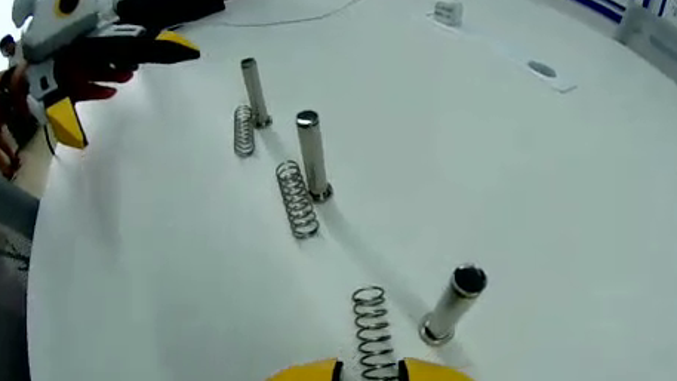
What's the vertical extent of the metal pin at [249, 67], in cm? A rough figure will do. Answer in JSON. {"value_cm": 6}
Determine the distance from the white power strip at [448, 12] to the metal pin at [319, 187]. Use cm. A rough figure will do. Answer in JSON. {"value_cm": 37}
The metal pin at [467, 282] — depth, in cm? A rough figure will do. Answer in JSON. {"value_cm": 9}
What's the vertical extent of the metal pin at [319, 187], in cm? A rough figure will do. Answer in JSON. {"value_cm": 6}
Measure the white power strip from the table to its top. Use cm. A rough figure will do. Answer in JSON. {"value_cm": 4}
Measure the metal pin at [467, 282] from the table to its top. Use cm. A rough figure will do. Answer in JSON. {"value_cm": 6}
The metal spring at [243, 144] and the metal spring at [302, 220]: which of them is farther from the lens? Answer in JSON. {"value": "metal spring at [243, 144]"}
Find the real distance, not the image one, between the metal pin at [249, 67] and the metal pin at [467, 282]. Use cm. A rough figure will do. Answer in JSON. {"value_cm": 19}
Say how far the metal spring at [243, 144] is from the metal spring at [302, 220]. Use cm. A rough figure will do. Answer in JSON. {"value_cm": 8}
